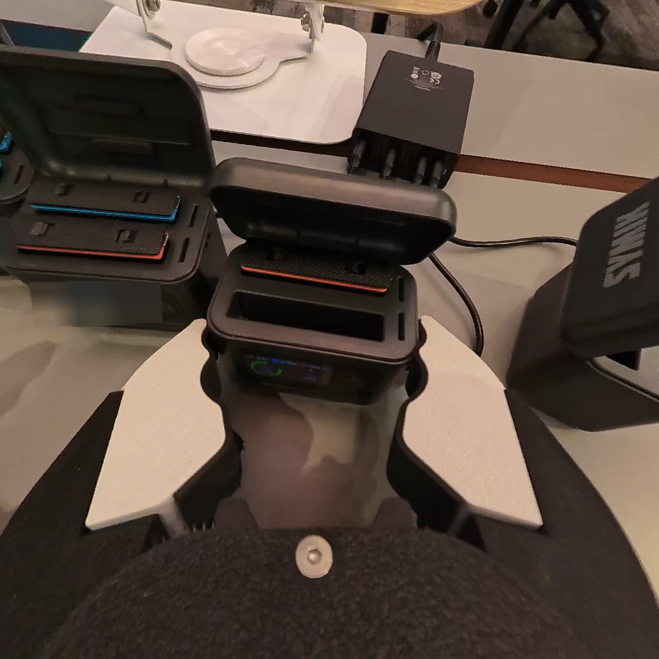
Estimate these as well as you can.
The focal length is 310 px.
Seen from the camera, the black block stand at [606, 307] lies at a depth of 10.8 centimeters.
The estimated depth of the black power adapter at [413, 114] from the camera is 21.2 centimeters.
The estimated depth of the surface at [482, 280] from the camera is 19.4 centimeters.
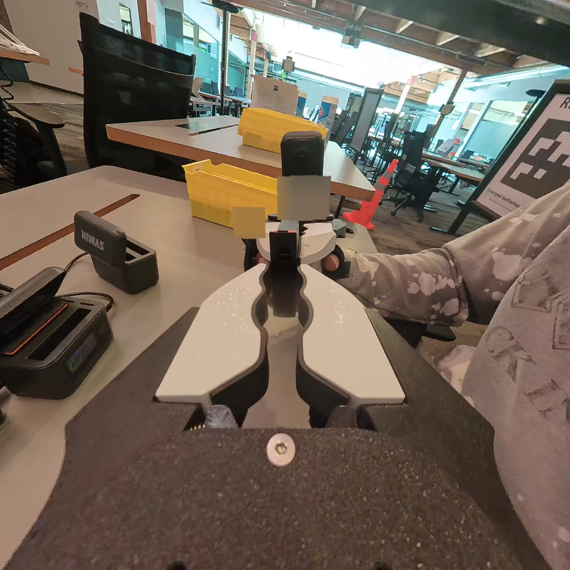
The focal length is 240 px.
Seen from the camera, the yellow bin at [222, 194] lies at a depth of 47.6 centimeters.
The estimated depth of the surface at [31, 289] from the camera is 18.3 centimeters.
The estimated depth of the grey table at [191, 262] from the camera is 39.8 centimeters.
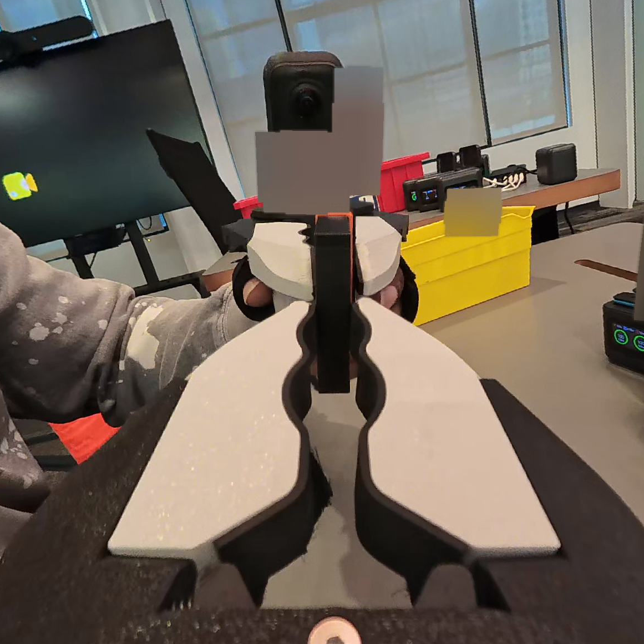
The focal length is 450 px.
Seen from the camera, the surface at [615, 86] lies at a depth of 360.5 centimeters.
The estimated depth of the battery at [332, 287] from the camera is 12.8 centimeters.
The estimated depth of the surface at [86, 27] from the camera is 243.8 centimeters.
